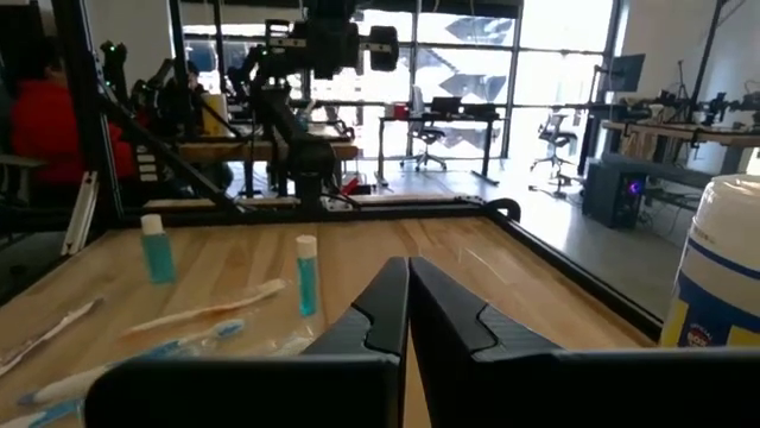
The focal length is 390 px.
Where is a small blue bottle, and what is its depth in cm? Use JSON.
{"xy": [157, 245], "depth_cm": 48.9}
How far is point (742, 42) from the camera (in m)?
3.204
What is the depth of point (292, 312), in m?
0.447
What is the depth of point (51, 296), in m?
0.463
